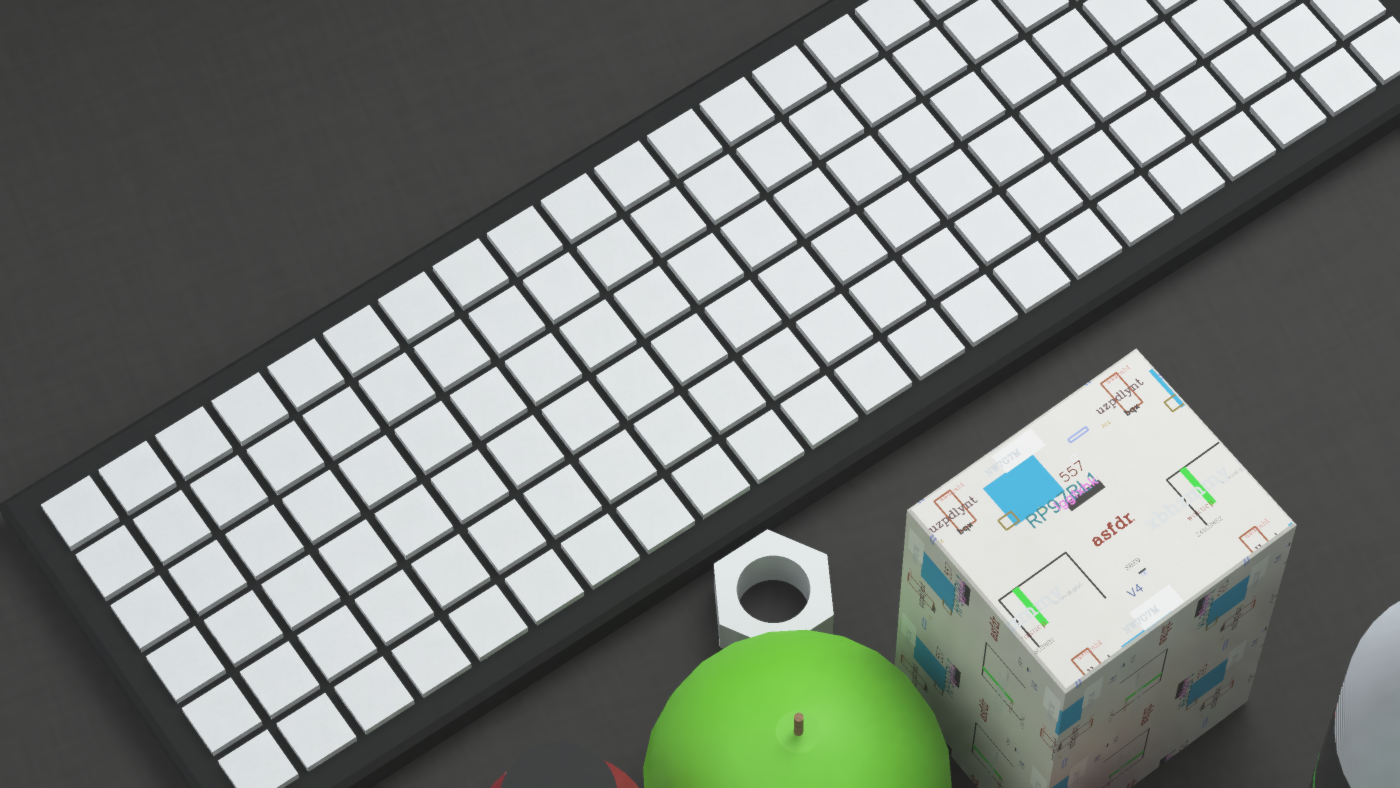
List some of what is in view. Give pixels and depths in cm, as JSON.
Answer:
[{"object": "nut", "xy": [771, 565], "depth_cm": 118.7}]

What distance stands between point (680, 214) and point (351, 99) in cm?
11.3

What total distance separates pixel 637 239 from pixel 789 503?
0.308 feet

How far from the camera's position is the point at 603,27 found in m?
1.279

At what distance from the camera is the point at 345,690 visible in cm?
116.4

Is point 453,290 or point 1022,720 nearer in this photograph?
point 1022,720

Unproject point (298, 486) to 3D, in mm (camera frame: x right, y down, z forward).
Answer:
(-114, 26, 1196)

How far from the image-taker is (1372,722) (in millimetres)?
1013

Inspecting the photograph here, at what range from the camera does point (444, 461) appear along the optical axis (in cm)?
119.7

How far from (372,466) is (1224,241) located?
262 millimetres

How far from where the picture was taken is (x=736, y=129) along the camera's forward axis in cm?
124.3

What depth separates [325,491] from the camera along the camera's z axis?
46.91 inches

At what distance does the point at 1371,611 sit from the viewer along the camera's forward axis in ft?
3.904

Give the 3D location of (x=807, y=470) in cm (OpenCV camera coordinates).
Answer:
(3.1, 2.2, 119.6)

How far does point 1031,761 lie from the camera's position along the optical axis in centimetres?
110.9

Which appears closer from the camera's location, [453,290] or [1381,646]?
[1381,646]

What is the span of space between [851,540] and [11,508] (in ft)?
0.786

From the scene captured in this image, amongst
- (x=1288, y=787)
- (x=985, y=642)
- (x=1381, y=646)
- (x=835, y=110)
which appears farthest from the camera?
(x=835, y=110)
